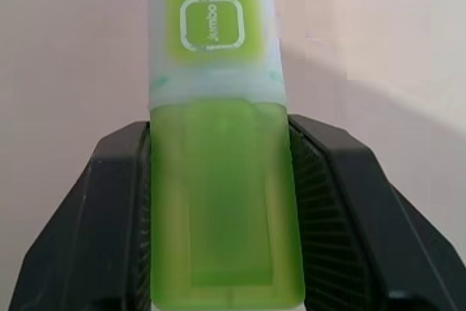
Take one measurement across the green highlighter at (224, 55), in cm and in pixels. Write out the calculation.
Physical size ≈ 2.3 cm
Opposite edges: (151, 56), (280, 55)
Apparent size = √((280 - 151)² + (56 - 55)²) = 129 px
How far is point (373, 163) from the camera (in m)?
0.072
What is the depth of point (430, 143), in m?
0.129
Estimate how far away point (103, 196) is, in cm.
6.8
